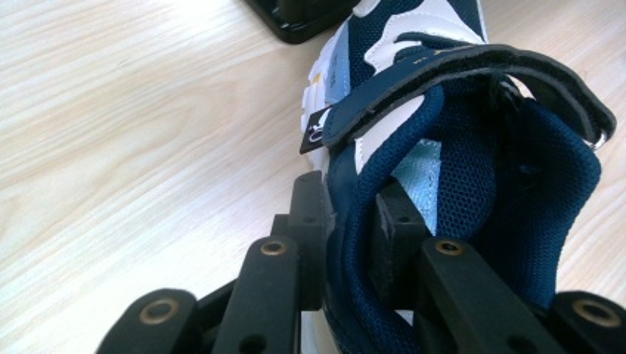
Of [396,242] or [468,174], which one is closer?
[396,242]

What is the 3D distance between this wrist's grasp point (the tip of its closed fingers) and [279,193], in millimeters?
69

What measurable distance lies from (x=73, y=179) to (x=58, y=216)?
0.065 feet

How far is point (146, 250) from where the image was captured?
16.0cm

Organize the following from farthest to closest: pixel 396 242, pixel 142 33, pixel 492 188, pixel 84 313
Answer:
pixel 142 33
pixel 84 313
pixel 492 188
pixel 396 242

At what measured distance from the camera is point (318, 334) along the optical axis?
15.4 cm

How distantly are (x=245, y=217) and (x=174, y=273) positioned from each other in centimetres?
4.4

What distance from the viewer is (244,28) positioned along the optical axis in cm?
20.7

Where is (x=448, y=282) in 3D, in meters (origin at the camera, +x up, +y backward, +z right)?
(-0.020, -0.060, 0.025)

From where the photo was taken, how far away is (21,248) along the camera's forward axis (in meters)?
0.154

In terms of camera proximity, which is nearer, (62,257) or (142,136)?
(62,257)

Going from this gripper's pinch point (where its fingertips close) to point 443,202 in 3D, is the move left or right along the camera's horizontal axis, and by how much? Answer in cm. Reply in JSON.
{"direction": "right", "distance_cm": 3.2}

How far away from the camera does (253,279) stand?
6.2 cm

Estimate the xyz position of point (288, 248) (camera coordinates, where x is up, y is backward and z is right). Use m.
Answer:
(-0.016, -0.072, -0.006)

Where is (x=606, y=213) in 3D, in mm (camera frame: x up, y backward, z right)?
(-22, -194, 178)

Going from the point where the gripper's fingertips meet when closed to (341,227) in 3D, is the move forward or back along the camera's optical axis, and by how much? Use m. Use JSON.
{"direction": "back", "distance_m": 0.027}

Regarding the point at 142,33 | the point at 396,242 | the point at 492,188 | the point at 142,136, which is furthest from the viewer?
the point at 142,33

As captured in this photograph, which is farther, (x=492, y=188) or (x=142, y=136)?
(x=142, y=136)

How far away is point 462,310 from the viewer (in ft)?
0.176

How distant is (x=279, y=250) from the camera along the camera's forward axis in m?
0.072

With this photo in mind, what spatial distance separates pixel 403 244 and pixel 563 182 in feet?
0.156

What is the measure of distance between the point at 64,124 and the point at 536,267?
0.223 metres

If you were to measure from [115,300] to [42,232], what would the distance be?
5.1 centimetres

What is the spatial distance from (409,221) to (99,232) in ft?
0.513

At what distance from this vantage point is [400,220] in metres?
0.076

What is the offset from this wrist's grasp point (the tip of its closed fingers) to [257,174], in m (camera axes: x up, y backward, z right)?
(0.009, -0.065, -0.041)

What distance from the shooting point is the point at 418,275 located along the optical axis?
0.075 meters
